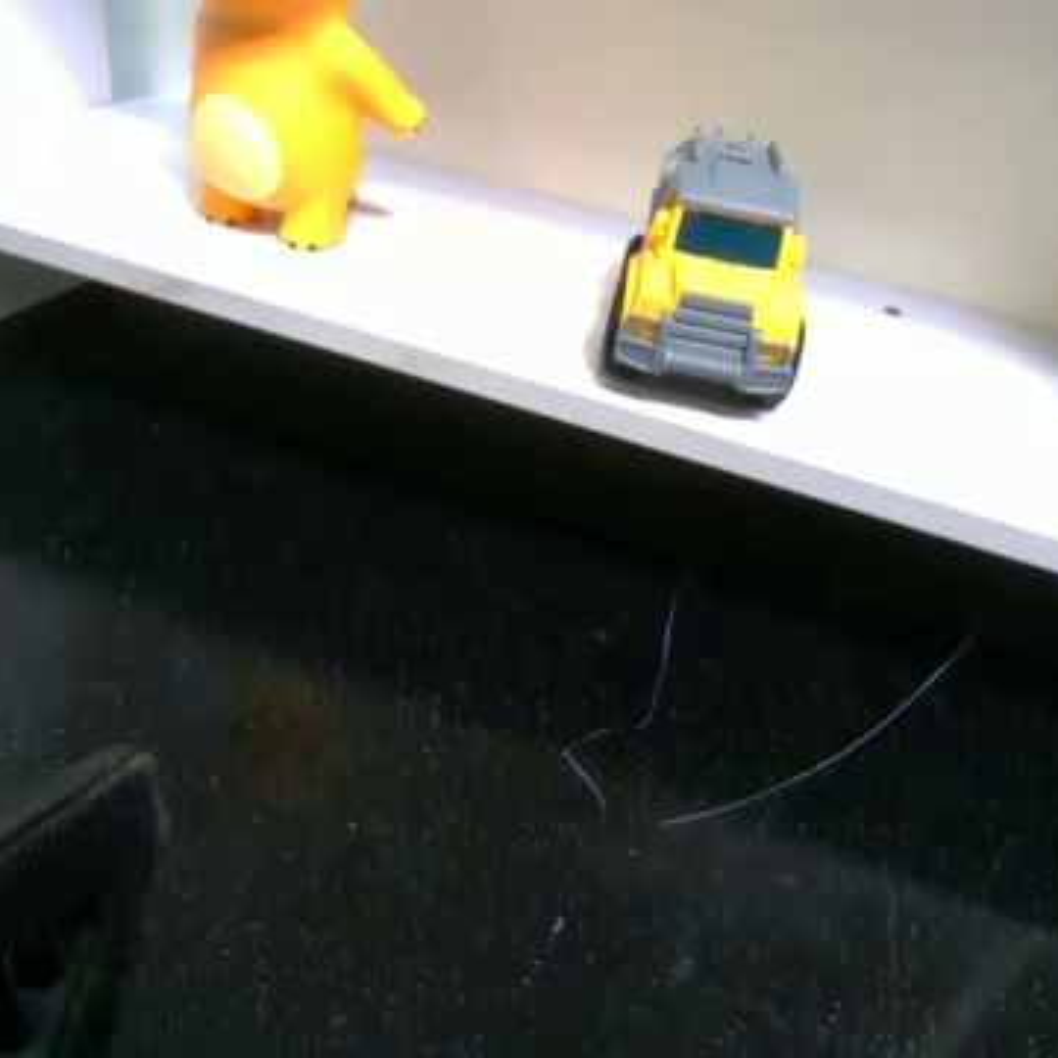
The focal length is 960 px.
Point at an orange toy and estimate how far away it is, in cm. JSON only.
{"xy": [298, 77], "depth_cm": 34.1}
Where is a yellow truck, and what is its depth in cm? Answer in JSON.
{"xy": [709, 295], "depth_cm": 28.7}
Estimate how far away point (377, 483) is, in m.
0.41
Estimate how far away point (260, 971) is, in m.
0.23
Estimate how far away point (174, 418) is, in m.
0.43
